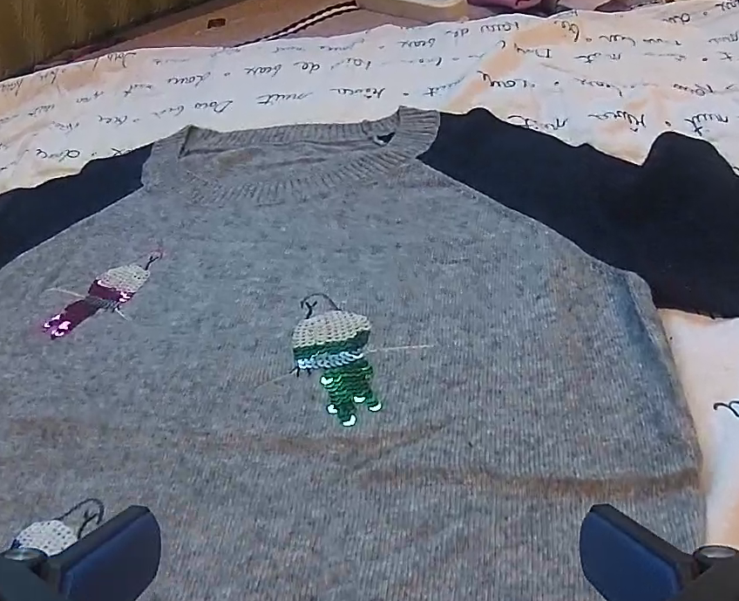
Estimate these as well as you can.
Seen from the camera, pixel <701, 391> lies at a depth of 23 centimeters.
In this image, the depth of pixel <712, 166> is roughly 32 centimeters.
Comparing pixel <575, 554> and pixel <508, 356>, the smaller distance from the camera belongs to pixel <575, 554>.
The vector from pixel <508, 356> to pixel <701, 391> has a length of 8 centimeters.
